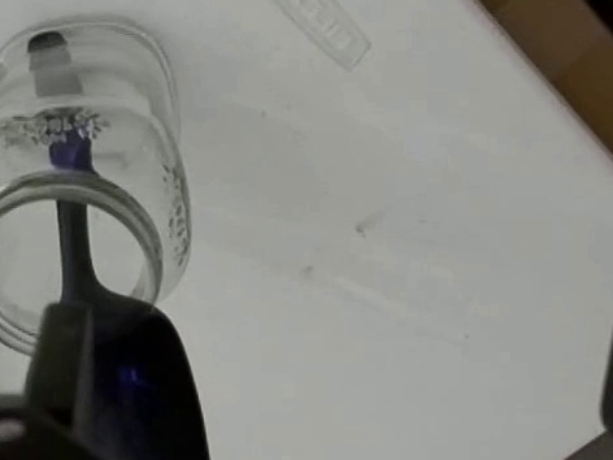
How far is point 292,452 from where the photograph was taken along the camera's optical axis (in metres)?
0.544

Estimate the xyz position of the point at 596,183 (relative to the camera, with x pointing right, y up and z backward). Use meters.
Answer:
(0.140, 0.022, -0.490)

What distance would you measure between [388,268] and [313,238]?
0.043 m

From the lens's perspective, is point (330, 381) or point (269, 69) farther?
point (330, 381)

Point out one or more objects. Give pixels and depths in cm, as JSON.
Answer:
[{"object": "jar", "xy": [139, 138], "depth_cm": 30.6}]

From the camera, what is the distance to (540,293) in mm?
516

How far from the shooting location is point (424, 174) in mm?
477

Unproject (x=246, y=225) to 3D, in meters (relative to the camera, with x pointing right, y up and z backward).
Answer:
(-0.031, 0.002, -0.476)

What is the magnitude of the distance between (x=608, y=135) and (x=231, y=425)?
0.822ft

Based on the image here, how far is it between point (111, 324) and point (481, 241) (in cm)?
27.8

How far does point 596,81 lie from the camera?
1.645 ft

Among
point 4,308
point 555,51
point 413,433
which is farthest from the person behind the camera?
point 413,433

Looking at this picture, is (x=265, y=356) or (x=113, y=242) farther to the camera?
(x=265, y=356)

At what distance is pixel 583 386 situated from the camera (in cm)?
54.7

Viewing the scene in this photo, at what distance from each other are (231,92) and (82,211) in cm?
18.7

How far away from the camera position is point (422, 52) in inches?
17.66

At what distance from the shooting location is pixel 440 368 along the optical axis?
0.530m

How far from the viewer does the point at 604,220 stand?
0.501 m
